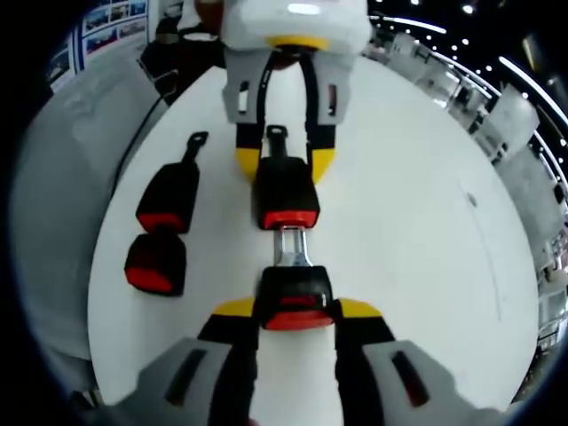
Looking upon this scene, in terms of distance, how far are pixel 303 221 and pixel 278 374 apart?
0.13 m

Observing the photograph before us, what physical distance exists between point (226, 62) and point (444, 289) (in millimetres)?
303

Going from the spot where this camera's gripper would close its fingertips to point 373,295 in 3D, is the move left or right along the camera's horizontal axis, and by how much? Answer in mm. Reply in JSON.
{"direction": "right", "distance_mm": 70}

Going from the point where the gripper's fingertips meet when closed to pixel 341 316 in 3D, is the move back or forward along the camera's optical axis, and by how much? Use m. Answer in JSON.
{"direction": "back", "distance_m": 0.041}

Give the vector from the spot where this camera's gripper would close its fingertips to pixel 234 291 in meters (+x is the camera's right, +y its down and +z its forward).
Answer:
(-0.048, -0.003, 0.010)

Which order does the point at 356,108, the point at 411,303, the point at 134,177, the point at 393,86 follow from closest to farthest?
the point at 411,303 → the point at 134,177 → the point at 356,108 → the point at 393,86

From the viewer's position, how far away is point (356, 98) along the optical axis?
0.37 m

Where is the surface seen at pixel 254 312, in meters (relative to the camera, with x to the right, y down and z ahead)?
(-0.019, 0.051, 0.089)

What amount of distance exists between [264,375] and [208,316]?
64mm

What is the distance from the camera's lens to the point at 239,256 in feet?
0.49

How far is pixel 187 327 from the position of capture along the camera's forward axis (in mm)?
113

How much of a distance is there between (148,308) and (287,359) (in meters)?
0.12

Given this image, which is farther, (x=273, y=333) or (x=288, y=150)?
(x=288, y=150)

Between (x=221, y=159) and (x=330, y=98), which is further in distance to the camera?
(x=221, y=159)

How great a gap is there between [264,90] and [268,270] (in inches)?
5.47

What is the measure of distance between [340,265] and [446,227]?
18.6 centimetres

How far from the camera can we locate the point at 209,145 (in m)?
0.22

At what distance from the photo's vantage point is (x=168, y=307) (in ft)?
0.39

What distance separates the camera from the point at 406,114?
0.39 metres

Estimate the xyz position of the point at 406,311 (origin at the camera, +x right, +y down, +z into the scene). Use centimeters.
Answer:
(11.2, 9.2, 13.8)

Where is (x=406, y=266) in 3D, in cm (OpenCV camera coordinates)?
(12.0, 5.2, 16.3)

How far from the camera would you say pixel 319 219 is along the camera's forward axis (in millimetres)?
179

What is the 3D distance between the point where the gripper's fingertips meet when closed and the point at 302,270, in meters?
0.03

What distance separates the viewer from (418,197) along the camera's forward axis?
21.8cm

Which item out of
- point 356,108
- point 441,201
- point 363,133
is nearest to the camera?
point 441,201

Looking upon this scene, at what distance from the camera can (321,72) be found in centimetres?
10.6

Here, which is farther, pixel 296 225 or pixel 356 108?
pixel 356 108
